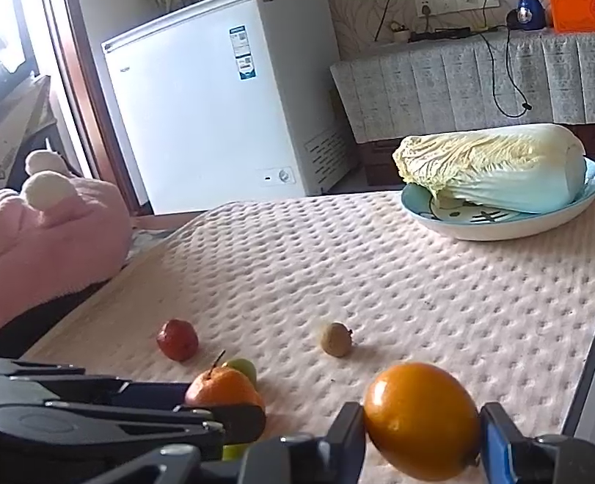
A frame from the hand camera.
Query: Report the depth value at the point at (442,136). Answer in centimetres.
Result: 52.6 cm
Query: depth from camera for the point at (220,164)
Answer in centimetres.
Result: 211.2 cm
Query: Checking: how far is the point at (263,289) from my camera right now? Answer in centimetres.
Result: 50.6 cm
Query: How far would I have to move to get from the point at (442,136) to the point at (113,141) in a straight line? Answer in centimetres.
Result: 213.4 cm
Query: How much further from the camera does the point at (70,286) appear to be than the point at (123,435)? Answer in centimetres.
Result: 40.4 cm
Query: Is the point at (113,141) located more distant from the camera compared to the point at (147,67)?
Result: yep
